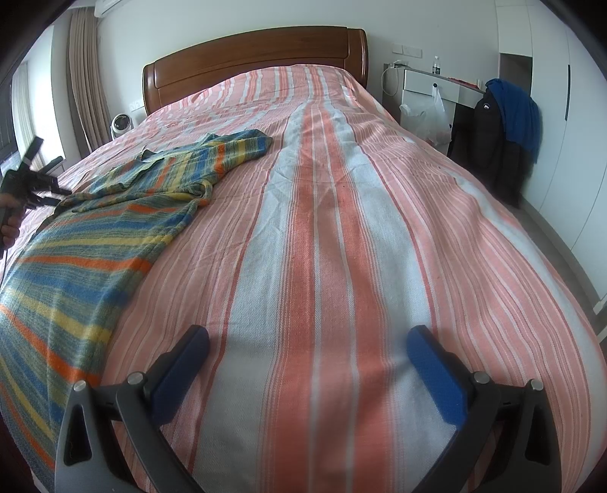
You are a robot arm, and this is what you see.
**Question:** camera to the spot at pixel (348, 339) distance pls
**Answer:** Around 9.9 centimeters.

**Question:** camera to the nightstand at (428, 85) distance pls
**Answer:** Around 98.5 centimeters.

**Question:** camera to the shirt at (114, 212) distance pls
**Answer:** Around 18.8 centimeters.

